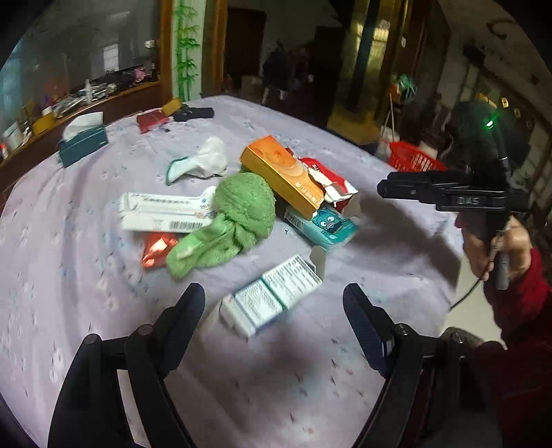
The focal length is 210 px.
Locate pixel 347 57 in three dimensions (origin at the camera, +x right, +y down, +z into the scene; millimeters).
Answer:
(703, -1668, 1459)

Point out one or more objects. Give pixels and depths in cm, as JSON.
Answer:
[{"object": "white crumpled cloth", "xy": [204, 162], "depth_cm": 28.0}, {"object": "green towel", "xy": [238, 221], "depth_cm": 19.1}, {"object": "red foil wrapper", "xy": [157, 250], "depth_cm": 18.1}, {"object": "long white box", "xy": [162, 214], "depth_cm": 18.8}]

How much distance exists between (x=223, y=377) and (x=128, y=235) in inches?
7.64

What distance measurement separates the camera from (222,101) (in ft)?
2.066

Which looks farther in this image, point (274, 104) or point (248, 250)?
point (274, 104)

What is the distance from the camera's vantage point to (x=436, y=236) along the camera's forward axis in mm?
261

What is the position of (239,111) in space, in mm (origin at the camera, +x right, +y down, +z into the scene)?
(-103, -343, 547)

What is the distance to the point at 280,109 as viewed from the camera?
106.93 inches

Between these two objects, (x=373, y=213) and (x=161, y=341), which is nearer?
(x=161, y=341)

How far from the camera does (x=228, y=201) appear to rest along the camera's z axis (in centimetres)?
19.2

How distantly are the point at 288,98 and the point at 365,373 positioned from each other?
3.431 meters

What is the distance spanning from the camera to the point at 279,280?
0.536ft

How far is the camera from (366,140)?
1947 millimetres

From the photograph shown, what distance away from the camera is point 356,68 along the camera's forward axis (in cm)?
147.3

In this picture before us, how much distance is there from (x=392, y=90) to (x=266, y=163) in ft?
7.569

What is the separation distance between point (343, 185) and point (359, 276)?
10.5 centimetres

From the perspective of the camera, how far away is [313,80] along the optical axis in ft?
8.906

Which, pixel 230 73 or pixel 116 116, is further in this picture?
pixel 230 73
